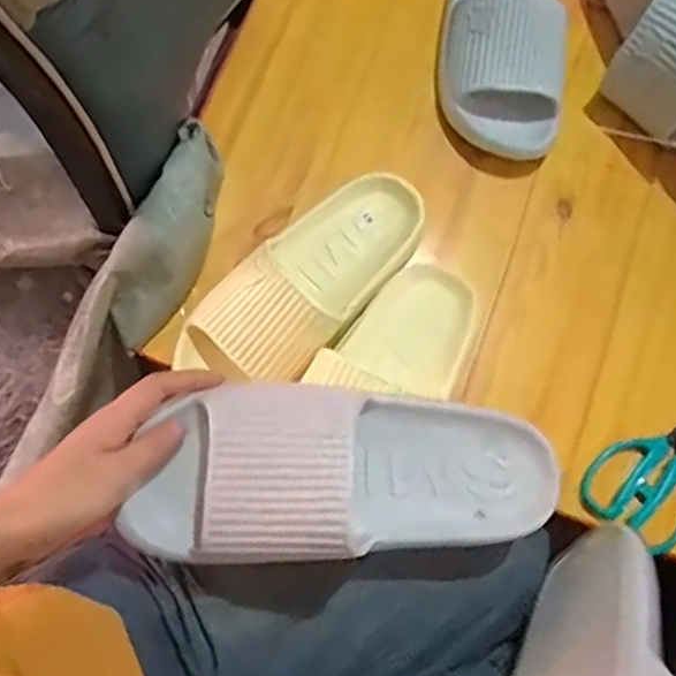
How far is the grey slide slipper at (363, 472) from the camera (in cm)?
45.9
